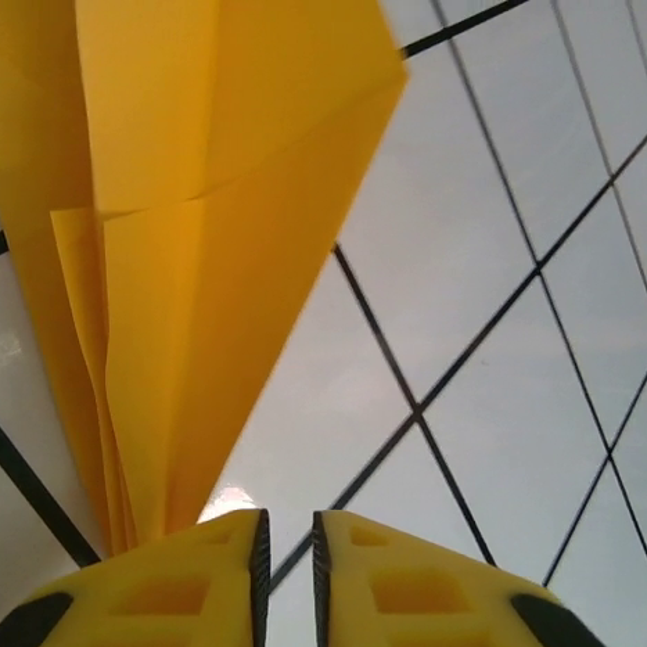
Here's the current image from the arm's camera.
[INFO] gripper advance to level with the paper plane at (190, 250): 4.7 centimeters
[INFO] the paper plane at (190, 250) left/right of gripper: Left
